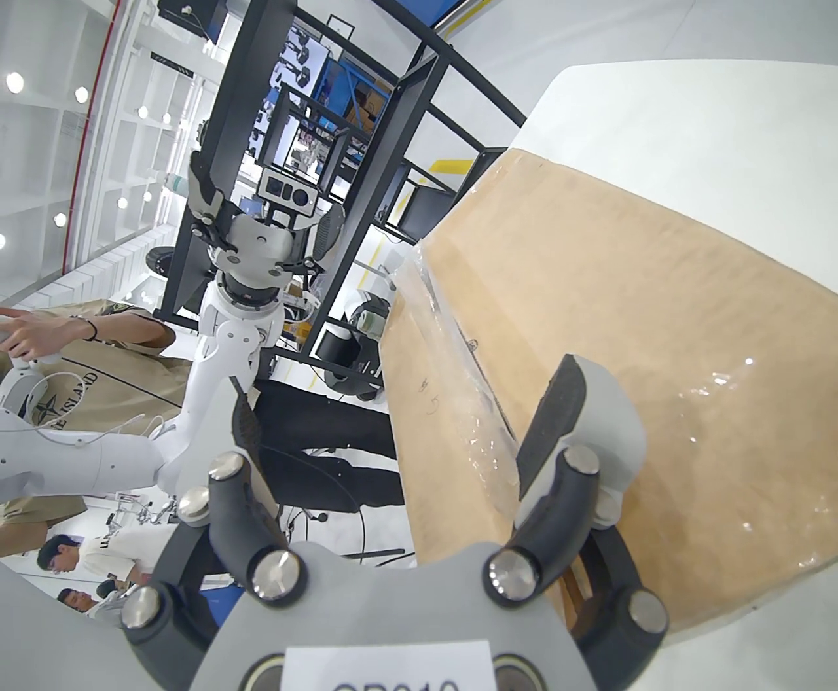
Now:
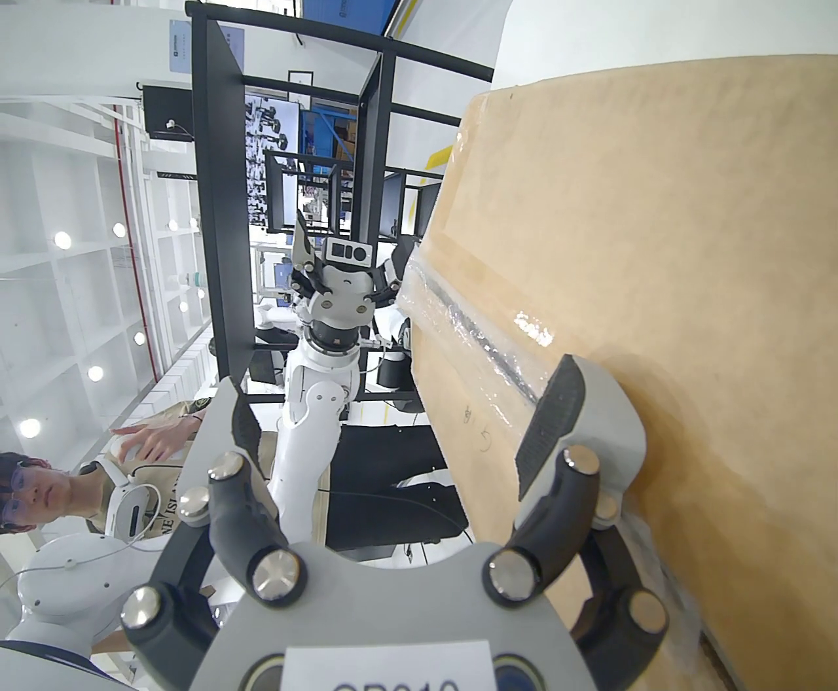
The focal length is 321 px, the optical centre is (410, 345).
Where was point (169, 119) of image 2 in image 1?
[187, 5]
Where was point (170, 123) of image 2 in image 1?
[186, 9]
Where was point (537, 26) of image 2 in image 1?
[578, 104]
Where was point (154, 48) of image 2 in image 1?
out of view
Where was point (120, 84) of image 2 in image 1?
out of view
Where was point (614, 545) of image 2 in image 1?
on the gripper
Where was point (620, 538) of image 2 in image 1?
on the gripper
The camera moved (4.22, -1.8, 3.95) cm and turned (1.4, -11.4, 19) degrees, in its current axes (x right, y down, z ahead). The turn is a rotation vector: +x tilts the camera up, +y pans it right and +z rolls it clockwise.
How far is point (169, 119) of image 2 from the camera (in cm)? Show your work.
Same point in image 1: (187, 5)
Lens distortion: too large to triangulate
Depth by eye ≈ 272.1 cm
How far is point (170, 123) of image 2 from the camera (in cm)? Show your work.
Same point in image 1: (186, 9)
Lens distortion: too large to triangulate
Depth by eye ≈ 273.5 cm
